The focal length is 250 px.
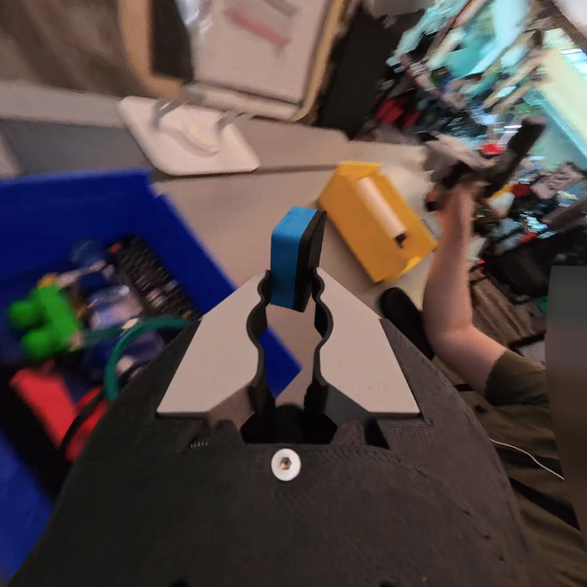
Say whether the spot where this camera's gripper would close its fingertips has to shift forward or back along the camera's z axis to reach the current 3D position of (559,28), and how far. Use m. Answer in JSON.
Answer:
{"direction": "forward", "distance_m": 3.858}

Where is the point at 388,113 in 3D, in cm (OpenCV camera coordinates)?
(157.7, -298.3, 409.0)

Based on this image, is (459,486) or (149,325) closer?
(459,486)

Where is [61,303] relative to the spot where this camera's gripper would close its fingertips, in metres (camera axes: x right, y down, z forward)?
(-0.220, 0.024, 0.081)

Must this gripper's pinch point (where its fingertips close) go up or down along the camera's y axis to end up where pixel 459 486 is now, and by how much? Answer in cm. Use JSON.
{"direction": "down", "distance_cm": 5.4}

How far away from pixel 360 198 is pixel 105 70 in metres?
1.836

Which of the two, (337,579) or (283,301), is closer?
(337,579)

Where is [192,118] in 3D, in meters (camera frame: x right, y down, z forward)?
(-0.204, -0.352, 0.496)

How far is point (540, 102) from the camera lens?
4564 millimetres

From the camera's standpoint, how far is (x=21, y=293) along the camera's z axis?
0.246 meters

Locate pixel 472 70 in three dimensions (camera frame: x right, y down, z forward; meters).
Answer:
(3.282, -4.096, 4.523)

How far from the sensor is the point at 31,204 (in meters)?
0.215

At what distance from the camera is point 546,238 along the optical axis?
171.9 centimetres

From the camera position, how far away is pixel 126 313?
259 mm

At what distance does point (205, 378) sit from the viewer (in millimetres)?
73

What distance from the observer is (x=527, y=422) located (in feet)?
1.384

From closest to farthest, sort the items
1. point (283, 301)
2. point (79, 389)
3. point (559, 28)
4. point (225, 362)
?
1. point (225, 362)
2. point (283, 301)
3. point (79, 389)
4. point (559, 28)

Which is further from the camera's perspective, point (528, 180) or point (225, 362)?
point (528, 180)

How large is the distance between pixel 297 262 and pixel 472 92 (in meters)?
6.913

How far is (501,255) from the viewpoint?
186.4 cm

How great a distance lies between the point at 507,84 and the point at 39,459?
736.6cm

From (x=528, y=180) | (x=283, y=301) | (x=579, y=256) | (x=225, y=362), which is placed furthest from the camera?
(x=528, y=180)

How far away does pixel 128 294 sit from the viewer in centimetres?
26.8

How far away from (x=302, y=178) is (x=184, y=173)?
31.6 centimetres

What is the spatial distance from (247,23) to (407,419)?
470mm

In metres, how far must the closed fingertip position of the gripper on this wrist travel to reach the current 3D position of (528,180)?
5.022

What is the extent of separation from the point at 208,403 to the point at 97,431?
0.086 feet
